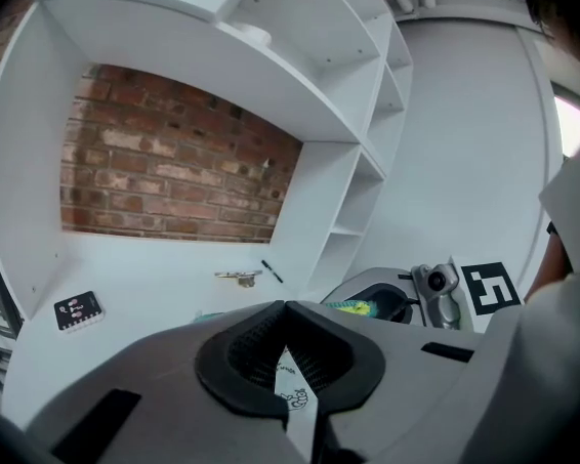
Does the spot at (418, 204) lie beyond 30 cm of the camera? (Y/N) Y
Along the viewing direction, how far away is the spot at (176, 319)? 26.2 cm
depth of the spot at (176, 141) 34.1 cm
